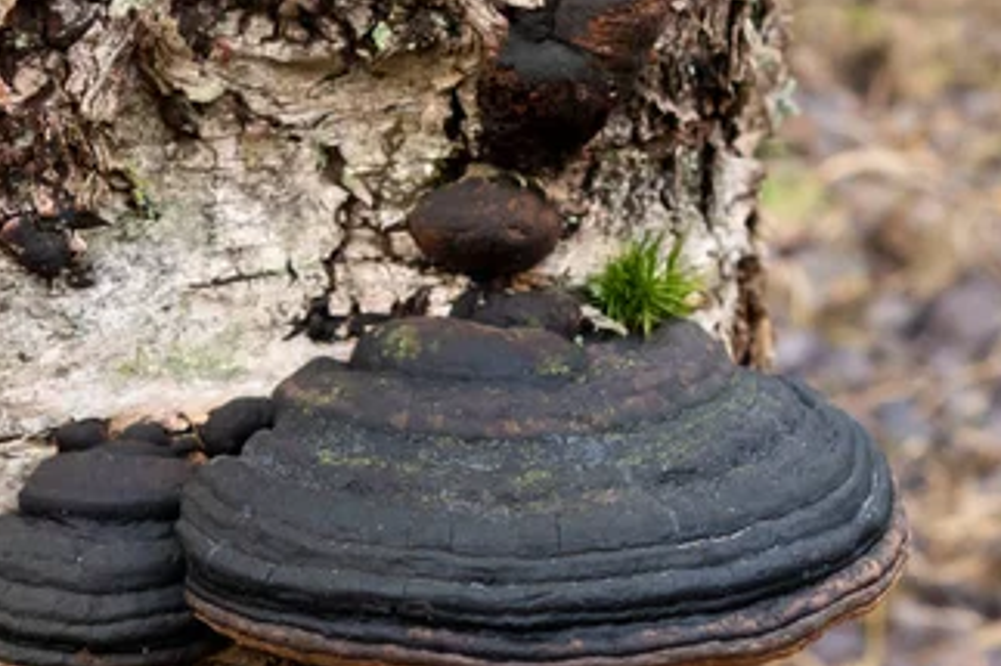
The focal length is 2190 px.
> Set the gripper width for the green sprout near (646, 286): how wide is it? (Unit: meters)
approx. 0.03 m
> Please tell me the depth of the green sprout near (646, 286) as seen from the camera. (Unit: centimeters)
approx. 65 cm
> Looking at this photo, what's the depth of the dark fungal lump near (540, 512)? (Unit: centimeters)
approx. 55 cm
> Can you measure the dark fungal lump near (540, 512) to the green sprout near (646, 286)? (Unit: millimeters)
approx. 125 mm
